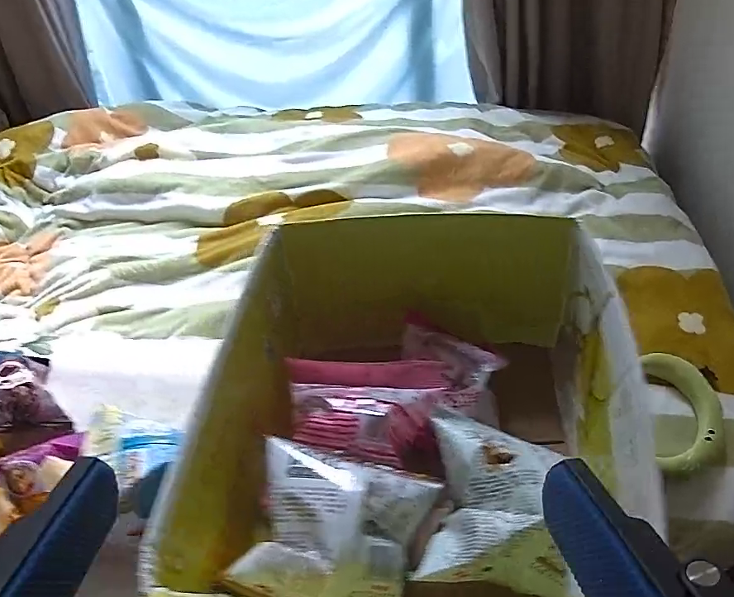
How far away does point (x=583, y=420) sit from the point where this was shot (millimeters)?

323 millimeters.

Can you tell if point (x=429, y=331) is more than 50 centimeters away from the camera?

No.

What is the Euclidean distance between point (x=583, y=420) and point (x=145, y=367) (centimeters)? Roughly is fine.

39 centimeters.

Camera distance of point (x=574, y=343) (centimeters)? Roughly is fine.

36 centimeters.

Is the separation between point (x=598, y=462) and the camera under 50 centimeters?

Yes.

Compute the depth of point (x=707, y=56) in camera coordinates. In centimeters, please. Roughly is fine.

83 centimeters.

